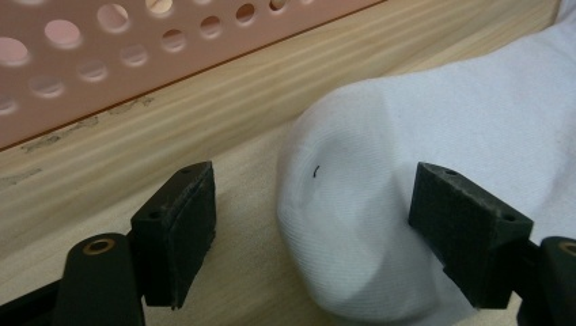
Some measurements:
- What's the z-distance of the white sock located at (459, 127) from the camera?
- 4 inches
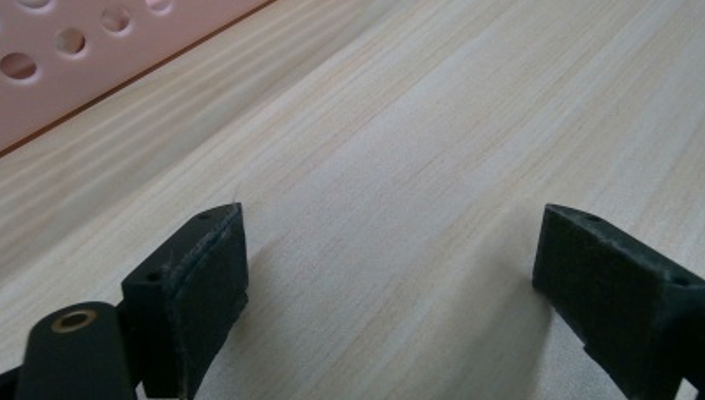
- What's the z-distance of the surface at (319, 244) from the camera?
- 4 inches
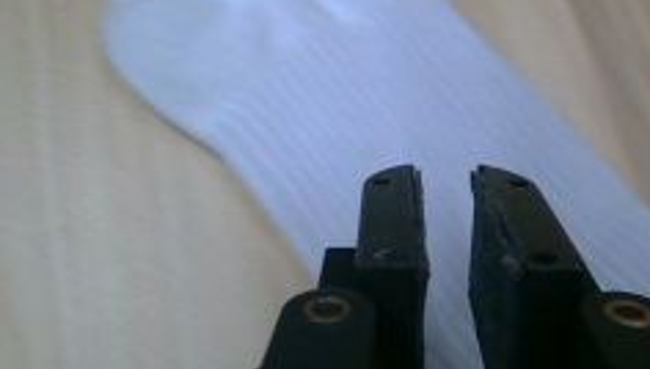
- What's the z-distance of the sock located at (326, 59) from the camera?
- 6 inches
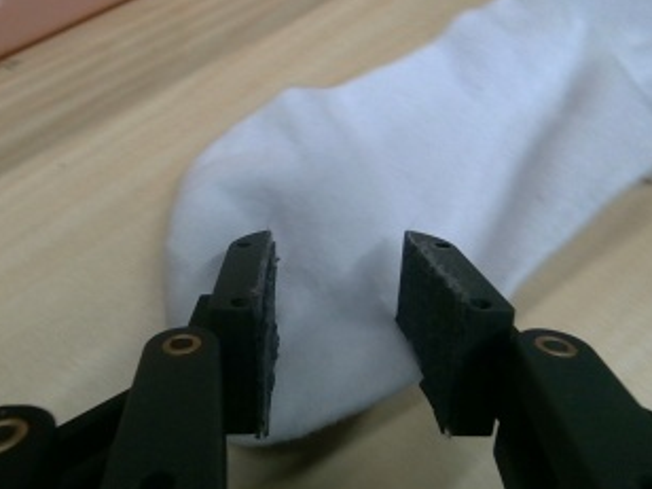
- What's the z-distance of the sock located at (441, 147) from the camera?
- 5 inches
